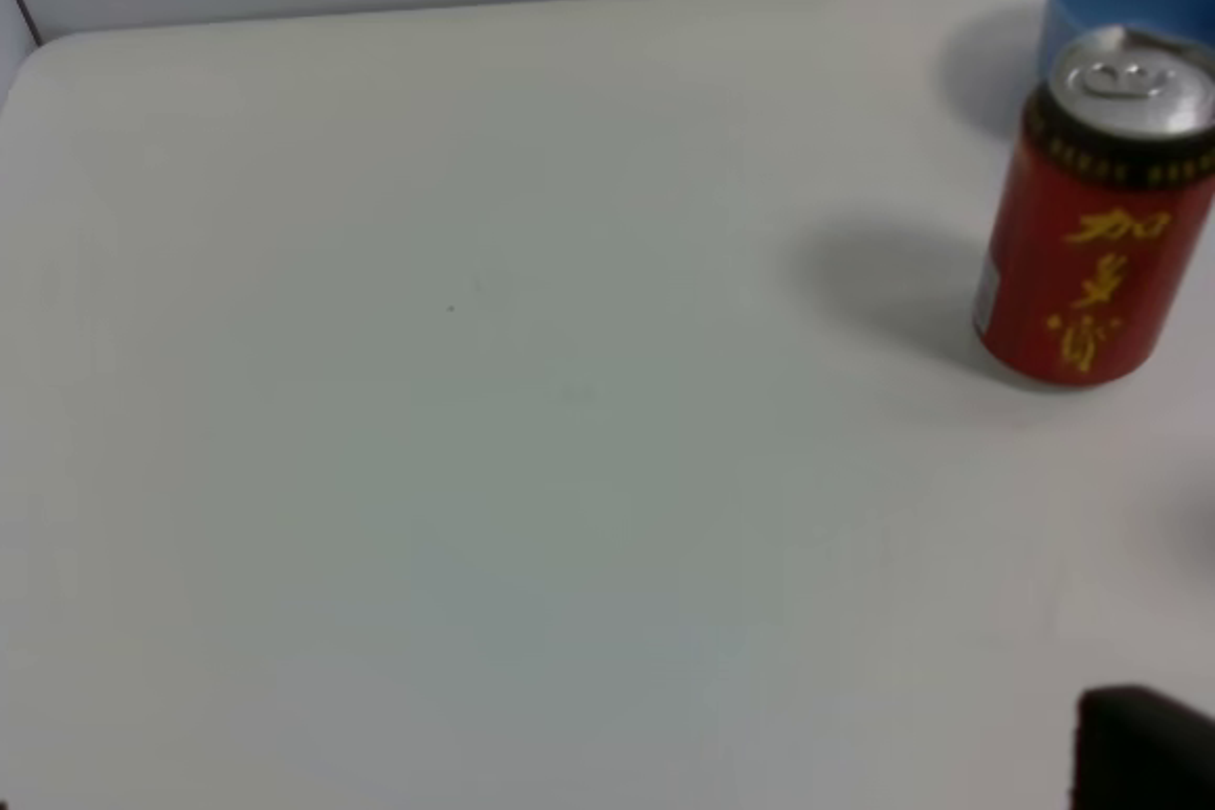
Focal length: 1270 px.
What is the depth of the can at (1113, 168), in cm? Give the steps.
Physical size ≈ 12.5 cm
Edges: (1059, 384), (1148, 33)
Apparent size = √((1148 - 1059)² + (384 - 33)²) = 362 px
Depth = focal length × physical size / apparent size = 1270 × 12.5 / 362 = 43.9 cm
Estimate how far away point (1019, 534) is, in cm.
43.8
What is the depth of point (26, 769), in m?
0.41
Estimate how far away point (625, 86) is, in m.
0.63
